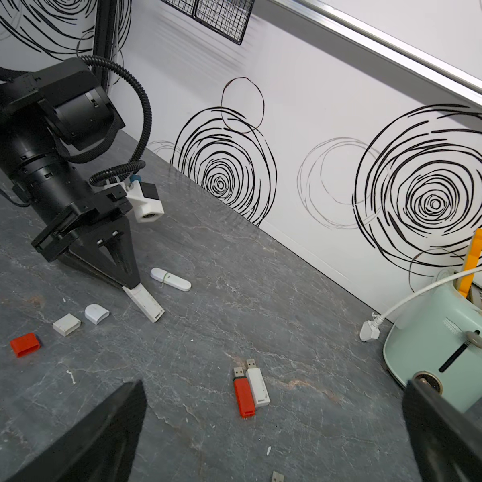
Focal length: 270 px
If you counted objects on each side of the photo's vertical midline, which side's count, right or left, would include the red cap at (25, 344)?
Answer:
left
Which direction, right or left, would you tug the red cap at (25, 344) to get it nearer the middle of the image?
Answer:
right
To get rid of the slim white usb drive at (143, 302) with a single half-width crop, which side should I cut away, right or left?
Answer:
left
